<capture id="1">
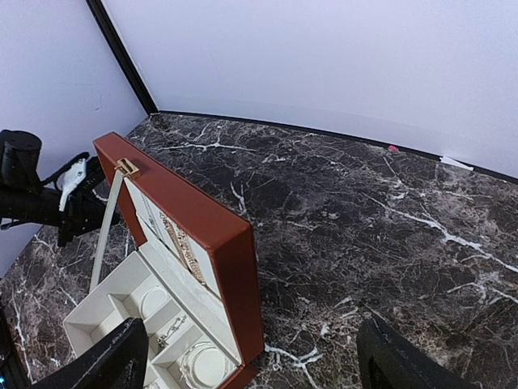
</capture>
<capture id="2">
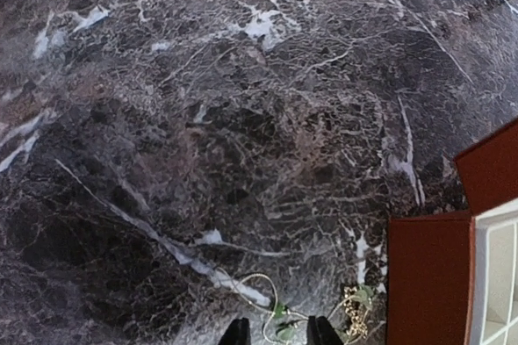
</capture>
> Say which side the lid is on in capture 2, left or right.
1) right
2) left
1)
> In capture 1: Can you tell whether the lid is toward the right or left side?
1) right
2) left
2)
